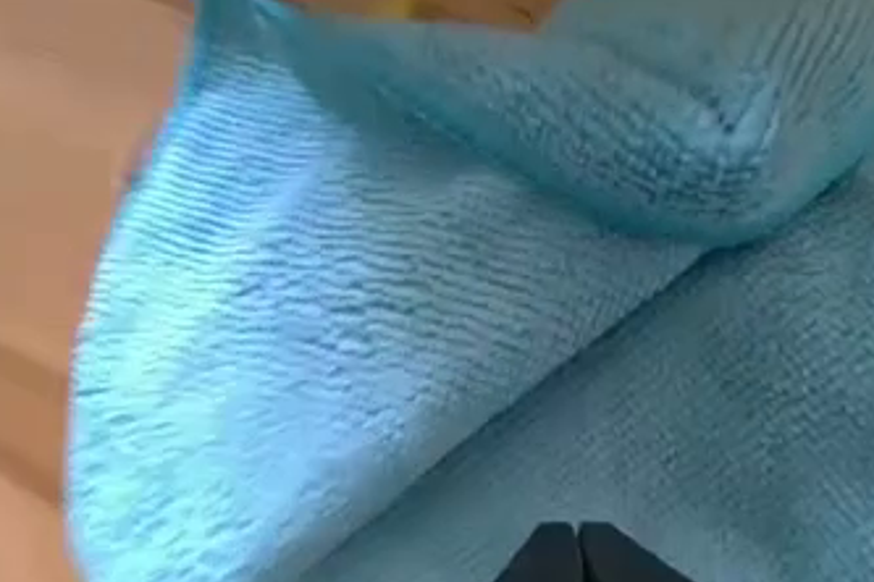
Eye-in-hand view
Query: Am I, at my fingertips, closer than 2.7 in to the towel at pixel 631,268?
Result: yes
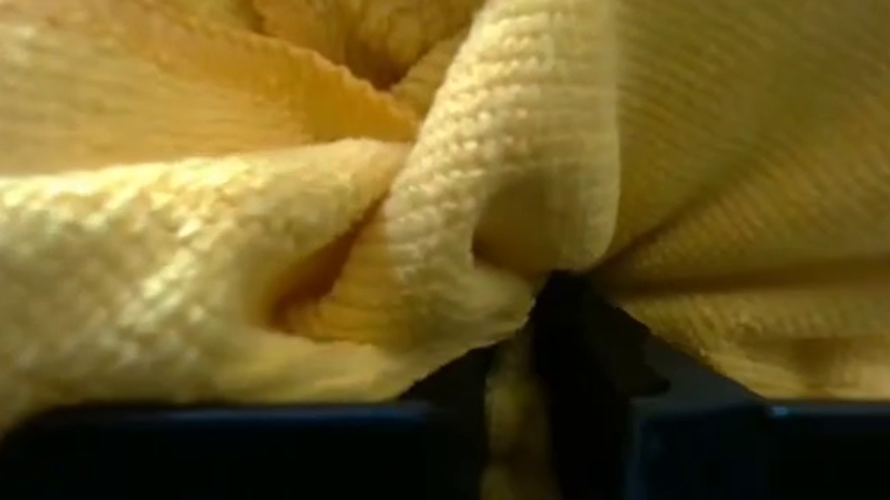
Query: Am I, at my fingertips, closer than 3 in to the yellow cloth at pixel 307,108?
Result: yes
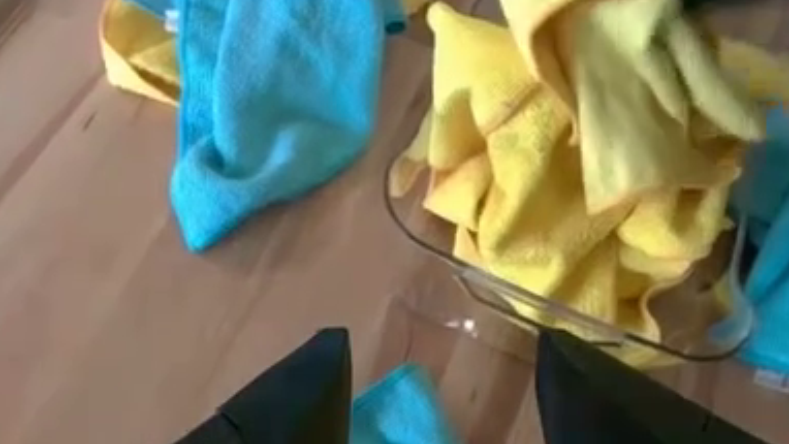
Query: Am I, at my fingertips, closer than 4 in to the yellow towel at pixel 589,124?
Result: no
